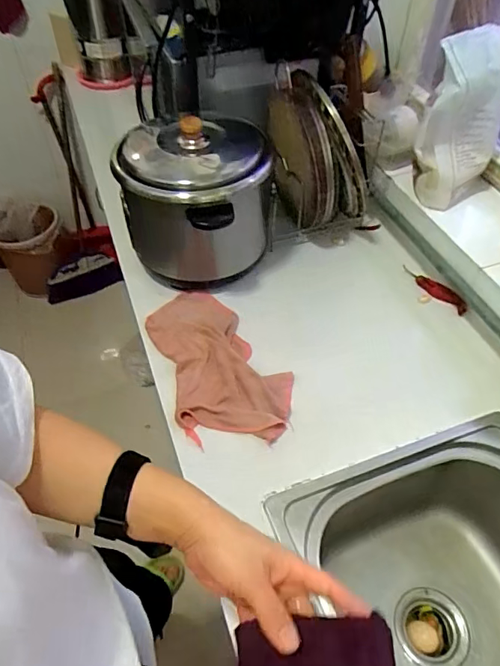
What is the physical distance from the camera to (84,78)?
1580 millimetres

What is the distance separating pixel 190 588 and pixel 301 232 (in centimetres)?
98.8

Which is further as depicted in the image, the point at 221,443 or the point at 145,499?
the point at 221,443

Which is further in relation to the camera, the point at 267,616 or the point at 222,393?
the point at 222,393

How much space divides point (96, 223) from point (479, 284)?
1.584 metres

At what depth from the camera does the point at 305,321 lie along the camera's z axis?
3.072ft

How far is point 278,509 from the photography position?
2.031ft

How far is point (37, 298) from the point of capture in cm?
201.2

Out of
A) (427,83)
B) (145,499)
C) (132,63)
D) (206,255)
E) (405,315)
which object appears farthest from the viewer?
(132,63)

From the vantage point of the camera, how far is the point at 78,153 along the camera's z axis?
1765mm

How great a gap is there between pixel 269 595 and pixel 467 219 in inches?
32.53

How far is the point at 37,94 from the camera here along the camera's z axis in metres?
1.715

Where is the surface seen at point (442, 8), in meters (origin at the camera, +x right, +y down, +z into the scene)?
(0.431, -0.725, 1.069)

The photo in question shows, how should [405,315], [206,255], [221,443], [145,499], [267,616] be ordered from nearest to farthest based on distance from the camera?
[267,616], [145,499], [221,443], [206,255], [405,315]

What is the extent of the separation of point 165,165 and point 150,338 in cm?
30.4

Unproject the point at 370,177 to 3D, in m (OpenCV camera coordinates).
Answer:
(0.261, -0.335, 1.032)

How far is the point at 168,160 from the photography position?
0.828 meters

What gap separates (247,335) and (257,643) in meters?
0.564

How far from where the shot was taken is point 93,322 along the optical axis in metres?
2.029

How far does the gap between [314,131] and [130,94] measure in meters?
0.852

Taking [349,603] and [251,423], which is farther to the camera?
[251,423]

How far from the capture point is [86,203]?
1.909 meters

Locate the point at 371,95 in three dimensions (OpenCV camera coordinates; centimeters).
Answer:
(26.1, -51.0, 102.7)
